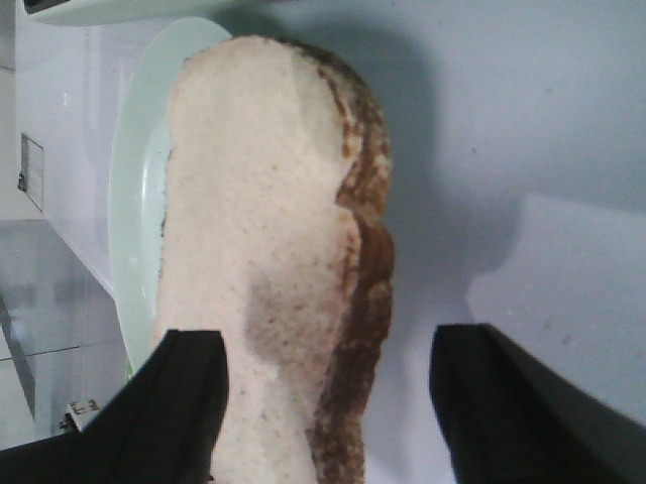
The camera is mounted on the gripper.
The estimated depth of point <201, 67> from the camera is 16 centimetres.
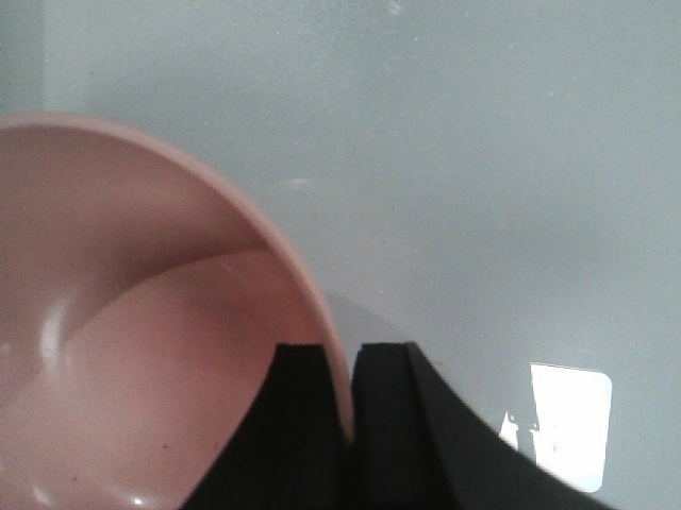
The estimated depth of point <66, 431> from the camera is 16 centimetres.
